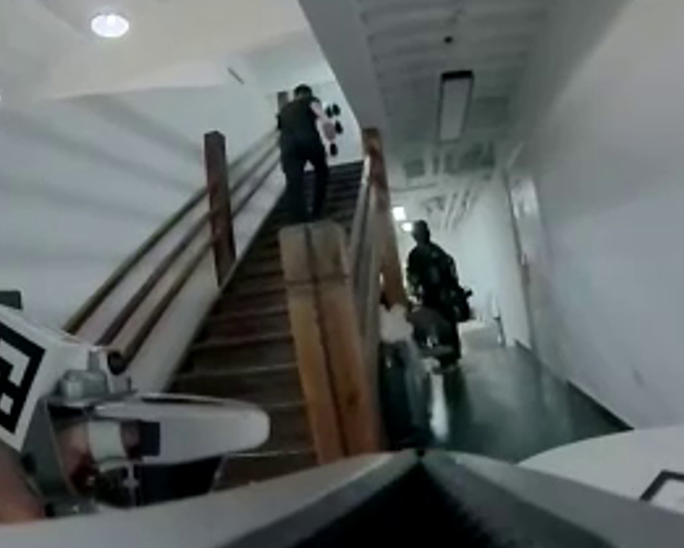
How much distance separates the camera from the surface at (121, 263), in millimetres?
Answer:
2261 millimetres
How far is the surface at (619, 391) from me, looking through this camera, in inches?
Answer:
72.4 inches
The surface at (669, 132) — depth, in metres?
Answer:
1.076 metres
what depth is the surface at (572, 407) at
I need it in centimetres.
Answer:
242.0 centimetres
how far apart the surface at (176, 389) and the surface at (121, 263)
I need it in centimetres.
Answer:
79.8 centimetres
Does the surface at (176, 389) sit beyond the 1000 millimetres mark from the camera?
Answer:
yes
